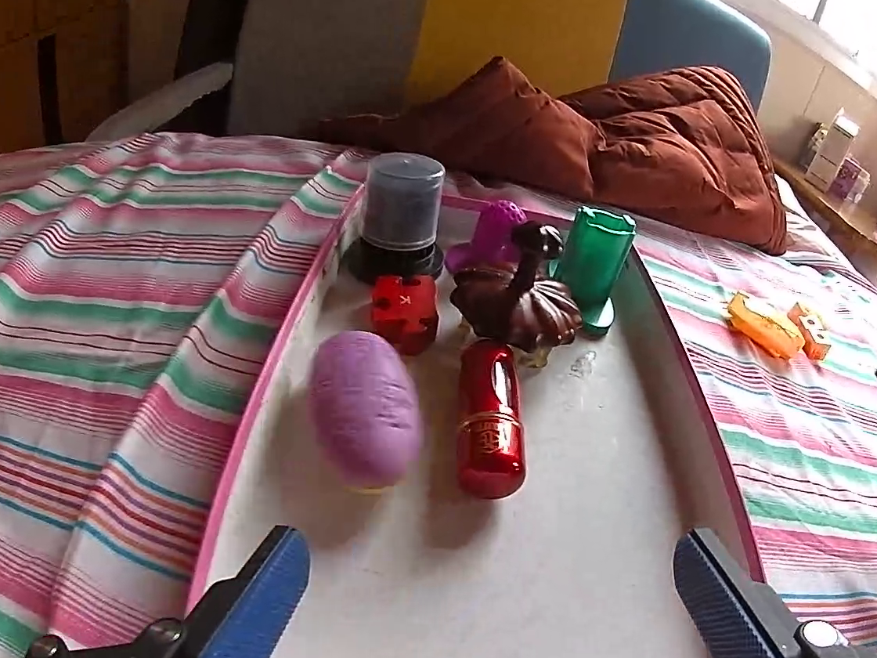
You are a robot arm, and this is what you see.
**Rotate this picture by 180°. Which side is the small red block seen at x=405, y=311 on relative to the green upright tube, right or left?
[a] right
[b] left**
a

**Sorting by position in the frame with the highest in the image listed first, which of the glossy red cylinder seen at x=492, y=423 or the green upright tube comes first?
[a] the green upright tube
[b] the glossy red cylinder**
a

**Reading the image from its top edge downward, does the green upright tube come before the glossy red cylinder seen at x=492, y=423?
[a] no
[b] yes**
b

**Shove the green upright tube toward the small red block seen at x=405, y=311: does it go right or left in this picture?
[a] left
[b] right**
a

